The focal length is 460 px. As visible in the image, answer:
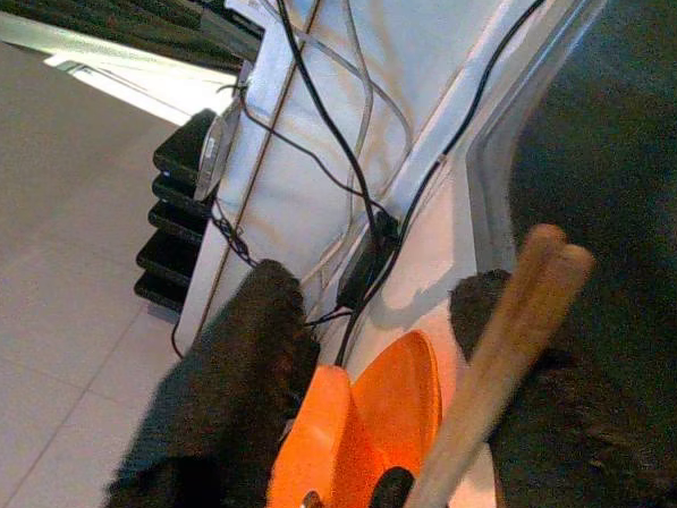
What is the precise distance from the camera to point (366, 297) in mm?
575

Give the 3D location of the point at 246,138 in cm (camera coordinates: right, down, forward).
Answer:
(-10.9, -13.7, 54.1)

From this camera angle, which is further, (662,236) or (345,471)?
(662,236)

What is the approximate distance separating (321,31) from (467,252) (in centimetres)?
27.5

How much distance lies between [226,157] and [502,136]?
323mm

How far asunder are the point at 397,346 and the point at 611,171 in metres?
0.233

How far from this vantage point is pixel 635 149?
375 millimetres

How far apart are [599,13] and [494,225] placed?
182 mm

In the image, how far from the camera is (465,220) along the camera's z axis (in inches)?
16.21

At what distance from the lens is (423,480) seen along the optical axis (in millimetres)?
105

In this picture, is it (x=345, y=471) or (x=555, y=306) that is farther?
(x=345, y=471)

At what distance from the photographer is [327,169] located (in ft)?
1.891

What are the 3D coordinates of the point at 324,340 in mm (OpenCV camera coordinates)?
(-22, 140, 725)

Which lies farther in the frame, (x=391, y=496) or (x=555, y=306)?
(x=391, y=496)

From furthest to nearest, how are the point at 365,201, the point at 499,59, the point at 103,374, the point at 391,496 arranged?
the point at 103,374, the point at 365,201, the point at 499,59, the point at 391,496

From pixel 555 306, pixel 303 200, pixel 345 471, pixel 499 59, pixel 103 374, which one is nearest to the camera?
pixel 555 306

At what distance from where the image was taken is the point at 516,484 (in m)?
0.069

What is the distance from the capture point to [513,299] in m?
0.067

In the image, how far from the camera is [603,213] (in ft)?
1.201

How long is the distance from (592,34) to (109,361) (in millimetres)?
866

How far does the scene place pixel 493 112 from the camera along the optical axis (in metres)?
0.436

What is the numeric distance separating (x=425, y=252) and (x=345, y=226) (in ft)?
0.565

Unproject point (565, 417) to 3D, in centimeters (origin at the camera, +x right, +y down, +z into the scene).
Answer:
(3.2, 2.3, 6.2)
